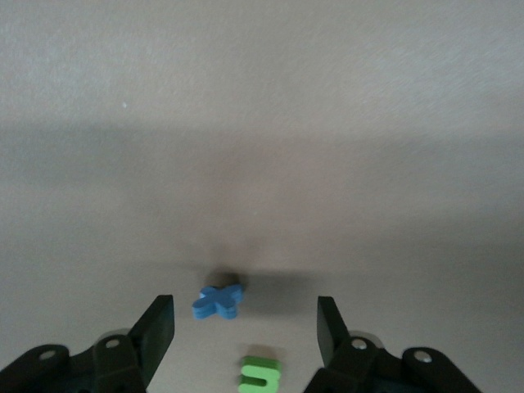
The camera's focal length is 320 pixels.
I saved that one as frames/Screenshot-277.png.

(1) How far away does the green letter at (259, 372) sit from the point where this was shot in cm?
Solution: about 19.1 cm
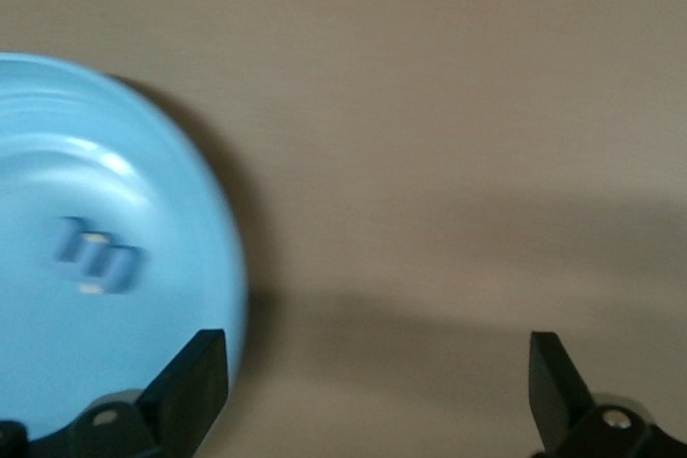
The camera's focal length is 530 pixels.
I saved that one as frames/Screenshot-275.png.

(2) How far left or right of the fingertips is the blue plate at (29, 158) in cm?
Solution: left by 16.0 cm
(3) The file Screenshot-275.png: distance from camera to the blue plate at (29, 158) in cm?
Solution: about 23.1 cm
